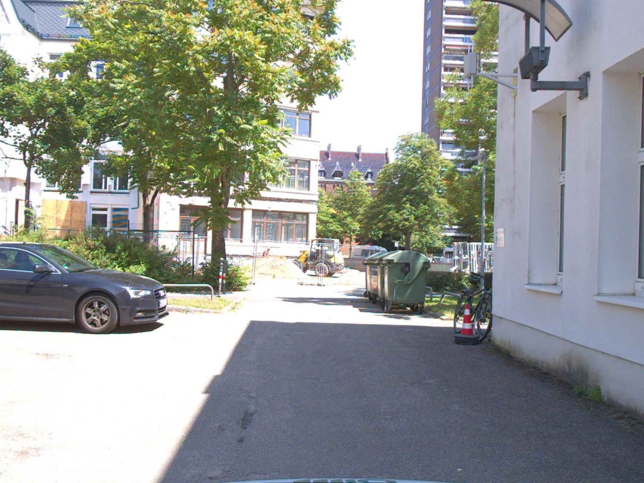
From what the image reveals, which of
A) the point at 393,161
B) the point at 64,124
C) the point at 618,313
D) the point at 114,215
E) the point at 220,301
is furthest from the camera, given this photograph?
the point at 393,161

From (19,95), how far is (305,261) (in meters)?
27.2

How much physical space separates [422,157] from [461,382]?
57017 mm

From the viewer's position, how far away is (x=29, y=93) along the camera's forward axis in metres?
19.2

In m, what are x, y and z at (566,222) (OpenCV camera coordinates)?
(2.91, -0.21, 7.79)

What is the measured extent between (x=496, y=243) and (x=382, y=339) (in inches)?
91.6

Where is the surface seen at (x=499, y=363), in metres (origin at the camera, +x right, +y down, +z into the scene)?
(2.35, 1.53, 8.64)

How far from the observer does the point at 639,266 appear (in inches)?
269

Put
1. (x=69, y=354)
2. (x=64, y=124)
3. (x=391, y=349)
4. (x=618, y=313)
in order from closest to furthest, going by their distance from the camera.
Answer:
(x=618, y=313)
(x=69, y=354)
(x=391, y=349)
(x=64, y=124)

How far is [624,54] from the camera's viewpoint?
6.46 meters

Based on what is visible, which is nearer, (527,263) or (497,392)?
(497,392)

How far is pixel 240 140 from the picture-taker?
65.1 feet

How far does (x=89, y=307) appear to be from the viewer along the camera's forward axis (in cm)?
1050

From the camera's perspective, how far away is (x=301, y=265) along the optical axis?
44.1m

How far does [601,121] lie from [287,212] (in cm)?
4650

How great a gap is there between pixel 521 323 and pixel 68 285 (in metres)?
6.97

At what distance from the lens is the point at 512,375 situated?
313 inches

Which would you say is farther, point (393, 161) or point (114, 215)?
point (393, 161)

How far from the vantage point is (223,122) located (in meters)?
19.5

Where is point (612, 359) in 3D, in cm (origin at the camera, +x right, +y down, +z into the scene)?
(291, 113, 658)

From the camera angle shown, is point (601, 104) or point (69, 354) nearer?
point (601, 104)

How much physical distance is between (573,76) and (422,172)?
2181 inches

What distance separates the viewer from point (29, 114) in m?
18.4
